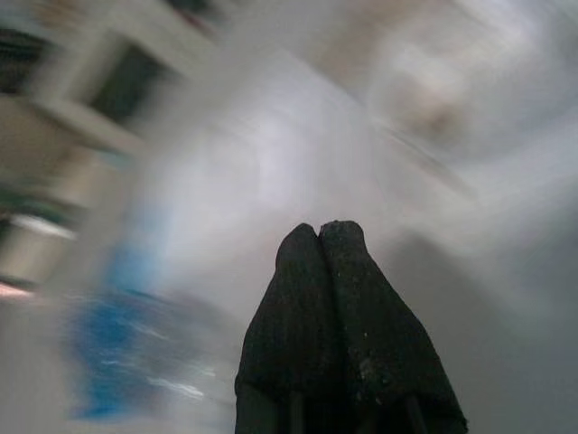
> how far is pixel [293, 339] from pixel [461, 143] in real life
About 11.6 centimeters.
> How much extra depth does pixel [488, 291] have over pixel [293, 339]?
Roughly 5.0 centimeters.
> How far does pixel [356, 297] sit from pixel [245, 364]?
Close to 2.2 centimeters.
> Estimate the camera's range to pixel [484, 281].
11.3 centimeters.
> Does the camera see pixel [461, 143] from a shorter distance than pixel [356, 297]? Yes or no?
no
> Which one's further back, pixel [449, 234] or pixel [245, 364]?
My answer is pixel [449, 234].
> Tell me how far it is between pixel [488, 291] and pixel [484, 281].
About 0.3 centimeters.
